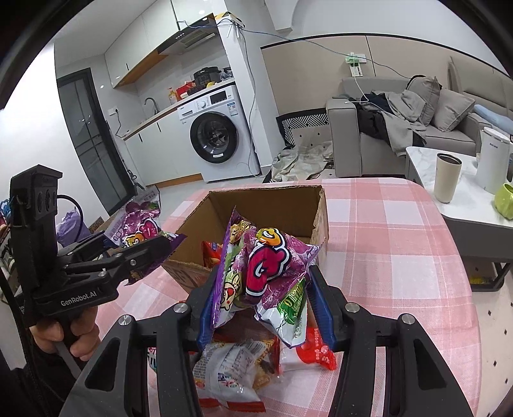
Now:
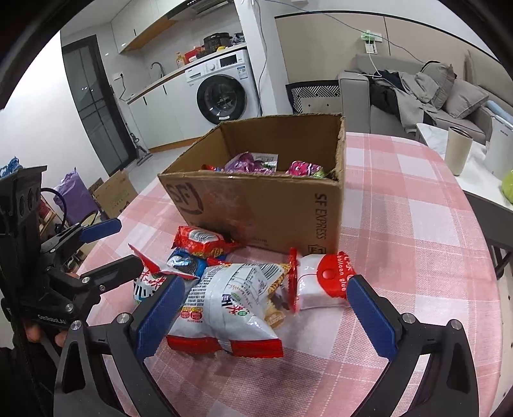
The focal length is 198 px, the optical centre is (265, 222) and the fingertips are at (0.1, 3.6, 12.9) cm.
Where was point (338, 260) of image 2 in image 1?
[314, 333]
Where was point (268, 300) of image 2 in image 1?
[257, 366]
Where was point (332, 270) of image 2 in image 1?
[309, 342]
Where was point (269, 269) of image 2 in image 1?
[255, 347]
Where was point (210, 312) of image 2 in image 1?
[210, 383]
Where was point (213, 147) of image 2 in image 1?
[205, 217]
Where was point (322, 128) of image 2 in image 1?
[303, 198]
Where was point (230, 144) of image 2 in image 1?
[220, 212]
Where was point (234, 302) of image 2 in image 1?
[226, 378]
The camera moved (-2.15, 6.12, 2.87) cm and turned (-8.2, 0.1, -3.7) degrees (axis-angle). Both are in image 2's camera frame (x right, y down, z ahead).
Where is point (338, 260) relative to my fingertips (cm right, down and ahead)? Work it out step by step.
Same point in image 1: (314, 333)
Lens distortion: too large to triangulate
Depth ≈ 17.6 cm
Right of the camera ≈ 6.9 cm
Down from the camera ≈ 3.6 cm
From the fingertips = (right, down, depth) - fingertips = (6.9, 3.6, 17.6) - (0.1, 3.6, 12.9) = (6.8, 0.0, 4.7) cm
If I closed now, would that point be between the fingertips? no
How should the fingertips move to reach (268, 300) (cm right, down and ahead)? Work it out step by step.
Same point in image 1: (257, 366)
Lens distortion: too large to triangulate
Depth ≈ 15.3 cm
Right of the camera ≈ 0.2 cm
Down from the camera ≈ 6.4 cm
From the fingertips = (right, down, depth) - fingertips = (0.2, 6.4, 15.3) - (0.1, 3.6, 12.9) = (0.1, 2.8, 2.4) cm
If I closed now, would that point be between the fingertips? no
